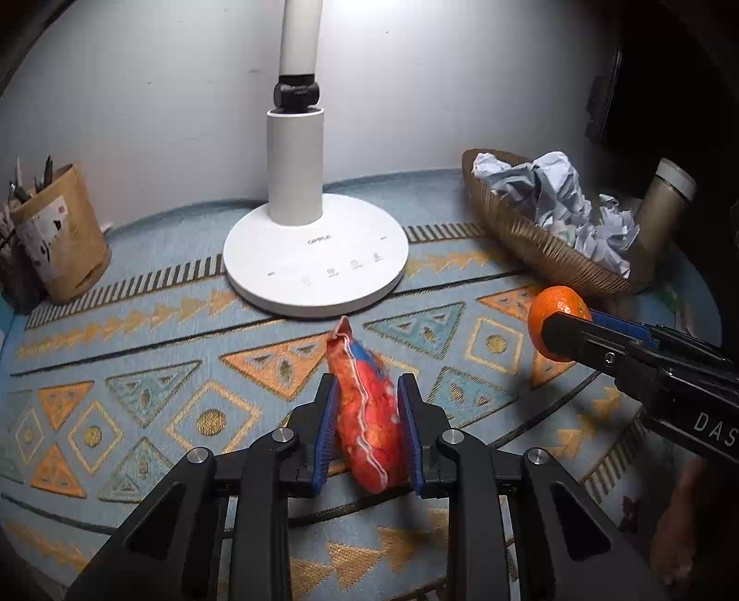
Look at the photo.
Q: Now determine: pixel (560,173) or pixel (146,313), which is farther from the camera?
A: pixel (560,173)
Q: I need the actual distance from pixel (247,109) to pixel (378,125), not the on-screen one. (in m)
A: 0.142 m
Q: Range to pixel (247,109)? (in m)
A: 0.208 m
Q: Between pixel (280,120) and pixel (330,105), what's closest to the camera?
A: pixel (280,120)
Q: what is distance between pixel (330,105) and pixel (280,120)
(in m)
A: 0.099 m
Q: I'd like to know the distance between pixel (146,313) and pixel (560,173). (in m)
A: 0.394 m
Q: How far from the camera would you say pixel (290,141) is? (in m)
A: 0.182 m
